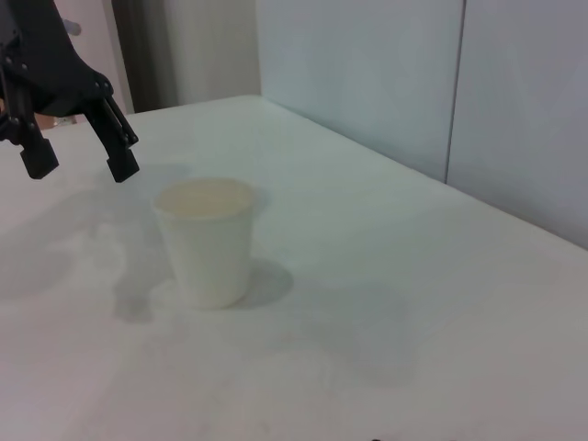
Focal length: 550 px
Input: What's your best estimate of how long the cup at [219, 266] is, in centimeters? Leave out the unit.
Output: 10.1
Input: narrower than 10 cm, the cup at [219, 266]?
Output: Yes.
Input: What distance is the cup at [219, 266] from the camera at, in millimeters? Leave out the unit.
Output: 397
